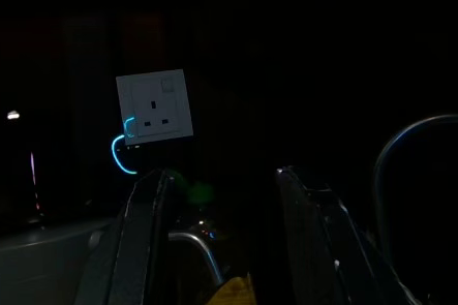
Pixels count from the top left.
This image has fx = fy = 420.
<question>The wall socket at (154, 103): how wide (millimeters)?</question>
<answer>approx. 83 mm</answer>
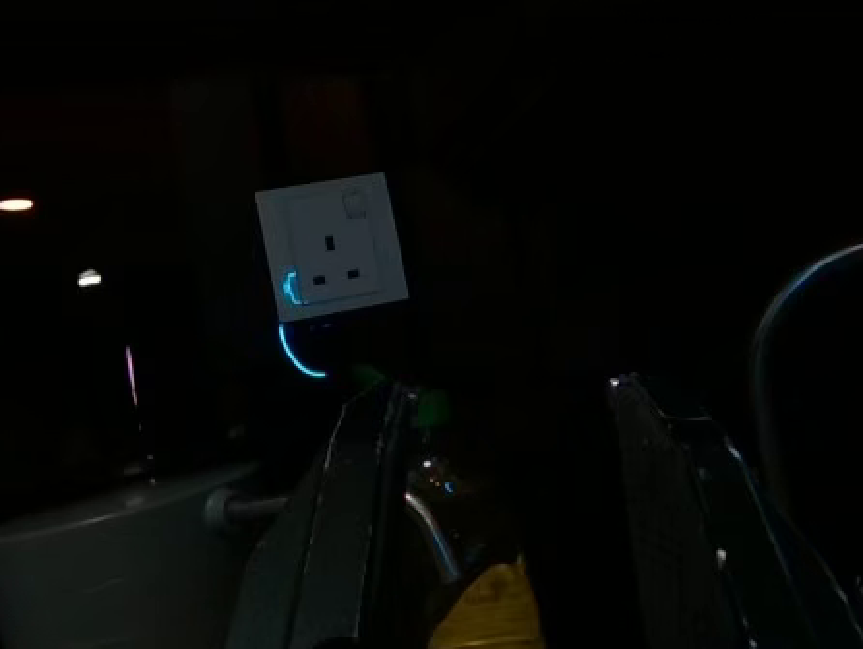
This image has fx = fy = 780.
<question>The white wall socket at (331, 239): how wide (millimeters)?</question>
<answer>approx. 83 mm</answer>
